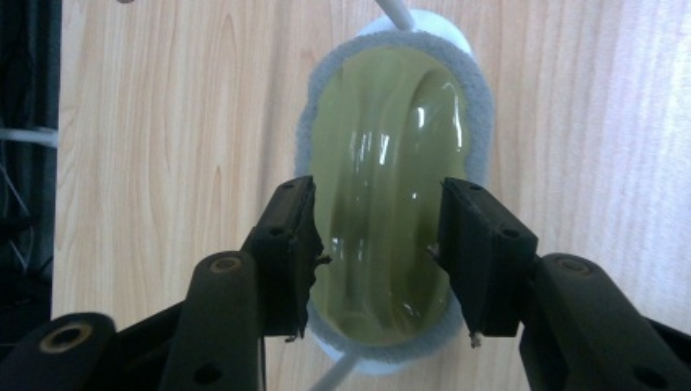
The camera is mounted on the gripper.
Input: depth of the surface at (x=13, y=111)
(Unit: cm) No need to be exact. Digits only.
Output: 127
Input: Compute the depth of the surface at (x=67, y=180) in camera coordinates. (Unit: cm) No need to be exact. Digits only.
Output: 30
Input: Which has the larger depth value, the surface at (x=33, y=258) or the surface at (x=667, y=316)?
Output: surface at (x=33, y=258)
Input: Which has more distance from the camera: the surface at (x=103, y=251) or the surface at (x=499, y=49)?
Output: surface at (x=103, y=251)
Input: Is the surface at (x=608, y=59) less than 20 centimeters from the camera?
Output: yes
